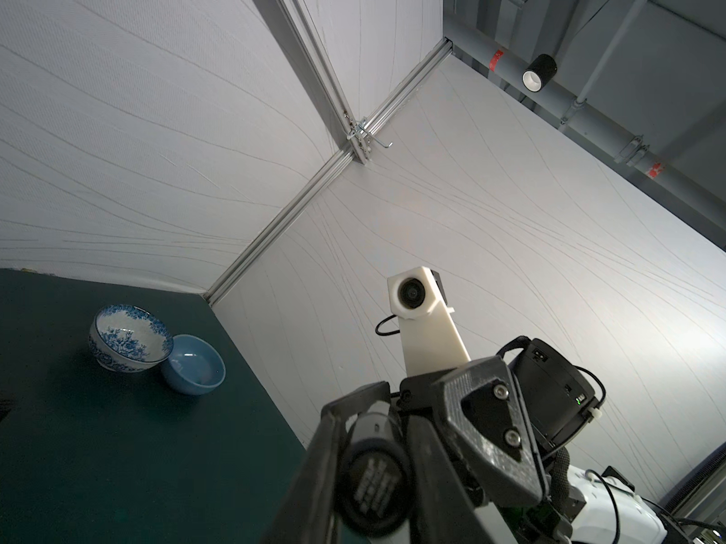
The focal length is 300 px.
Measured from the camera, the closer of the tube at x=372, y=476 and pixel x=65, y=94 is the tube at x=372, y=476.
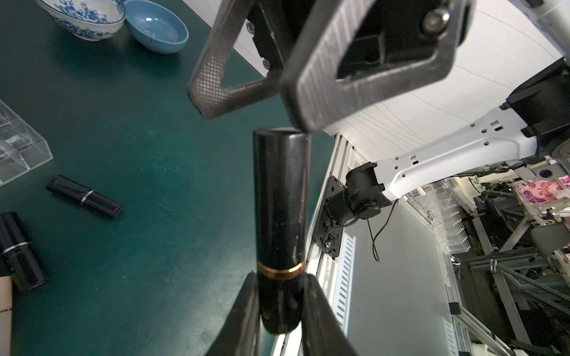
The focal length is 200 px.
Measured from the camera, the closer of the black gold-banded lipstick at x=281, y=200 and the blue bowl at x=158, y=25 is the black gold-banded lipstick.
